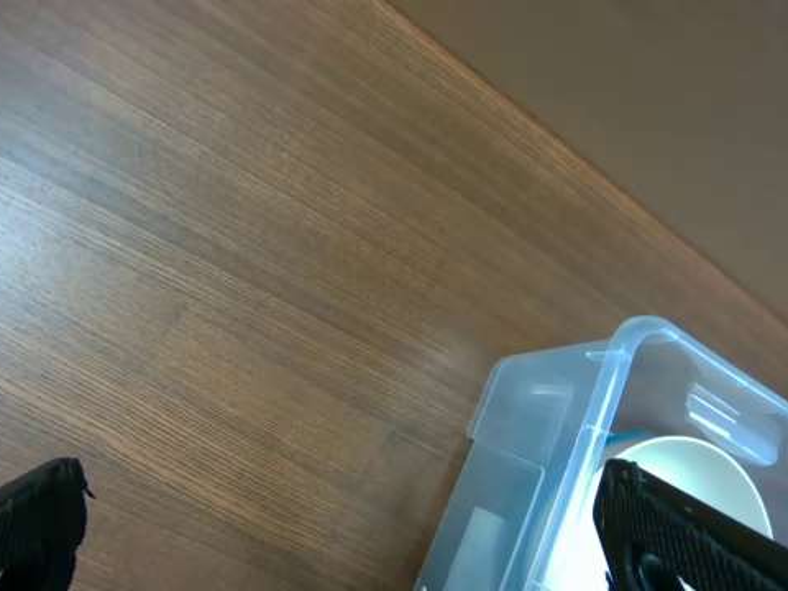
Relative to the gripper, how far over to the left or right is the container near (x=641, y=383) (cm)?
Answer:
18.9 centimetres right
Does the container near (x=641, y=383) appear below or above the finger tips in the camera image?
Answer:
above
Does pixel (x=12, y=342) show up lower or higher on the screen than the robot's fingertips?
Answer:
higher
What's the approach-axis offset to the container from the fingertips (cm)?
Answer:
20.8 centimetres
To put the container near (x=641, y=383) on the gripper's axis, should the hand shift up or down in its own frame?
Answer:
down
